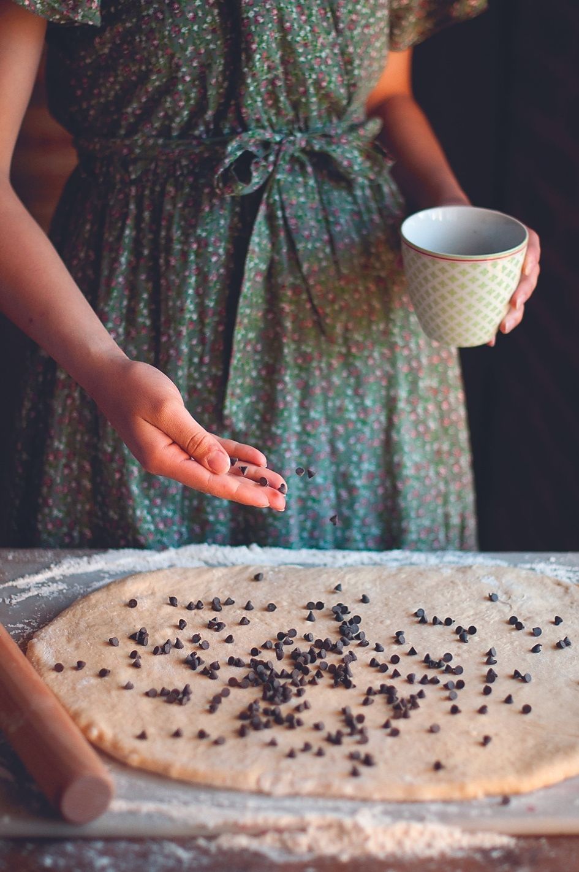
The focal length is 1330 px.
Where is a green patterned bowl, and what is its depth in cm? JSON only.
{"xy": [461, 270], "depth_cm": 100.6}
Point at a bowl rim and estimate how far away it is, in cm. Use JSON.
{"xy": [465, 256], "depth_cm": 99.4}
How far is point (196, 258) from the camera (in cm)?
110.0
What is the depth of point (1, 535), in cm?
120.2
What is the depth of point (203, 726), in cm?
88.0
